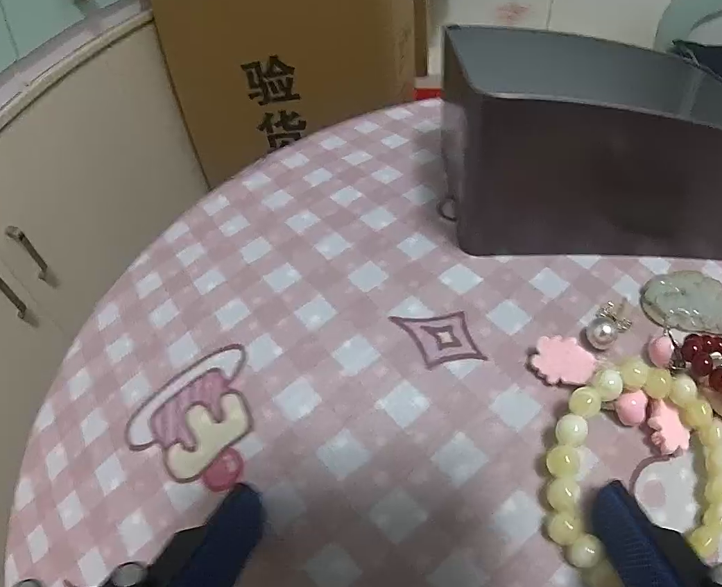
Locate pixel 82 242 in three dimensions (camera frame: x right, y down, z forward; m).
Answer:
(-0.461, -0.104, 0.597)

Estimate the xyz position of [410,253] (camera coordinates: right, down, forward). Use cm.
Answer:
(1.9, -1.6, 16.8)

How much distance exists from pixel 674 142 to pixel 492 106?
0.065 meters

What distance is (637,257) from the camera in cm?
15.4

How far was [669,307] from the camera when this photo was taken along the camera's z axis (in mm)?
129

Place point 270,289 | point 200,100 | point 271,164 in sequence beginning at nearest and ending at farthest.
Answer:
point 270,289, point 271,164, point 200,100

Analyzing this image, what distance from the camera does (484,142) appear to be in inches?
4.92

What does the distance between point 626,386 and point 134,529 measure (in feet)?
0.547

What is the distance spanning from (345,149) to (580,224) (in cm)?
13.3

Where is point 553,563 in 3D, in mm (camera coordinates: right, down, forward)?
(49, 71, 88)

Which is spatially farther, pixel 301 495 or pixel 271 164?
pixel 271 164

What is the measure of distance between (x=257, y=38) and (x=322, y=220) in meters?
0.669

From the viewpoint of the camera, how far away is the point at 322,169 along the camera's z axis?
217 millimetres

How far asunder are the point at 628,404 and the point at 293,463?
10.4 cm

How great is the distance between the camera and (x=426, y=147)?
8.64 inches

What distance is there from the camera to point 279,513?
0.110m

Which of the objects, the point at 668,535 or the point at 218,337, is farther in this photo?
the point at 218,337

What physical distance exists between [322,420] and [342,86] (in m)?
0.740

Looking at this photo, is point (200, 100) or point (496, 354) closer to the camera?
point (496, 354)

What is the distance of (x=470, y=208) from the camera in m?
0.148

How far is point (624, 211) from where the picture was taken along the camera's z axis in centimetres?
13.7

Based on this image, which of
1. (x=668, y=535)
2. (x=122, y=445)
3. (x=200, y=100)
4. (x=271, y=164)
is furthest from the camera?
(x=200, y=100)

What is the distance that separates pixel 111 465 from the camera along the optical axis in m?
0.127
